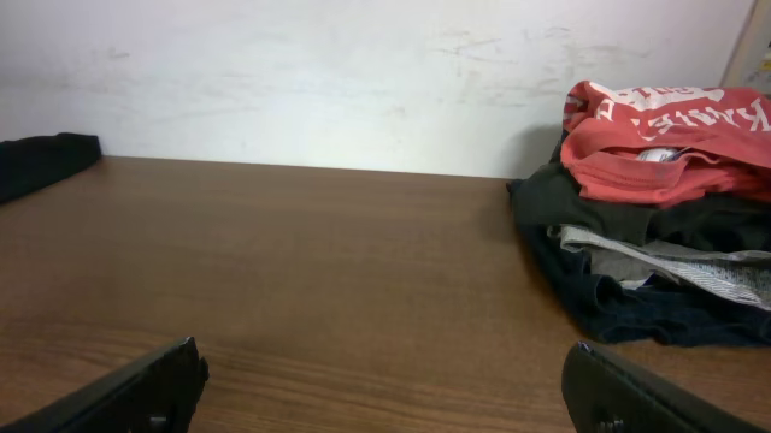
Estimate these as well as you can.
Q: Operator question: is the T-shirt at (675, 143) to the gripper's left in this view?
A: no
Q: if the hand moves 20 in straight ahead, does it still fall short of the T-shirt at (675, 143)
A: no
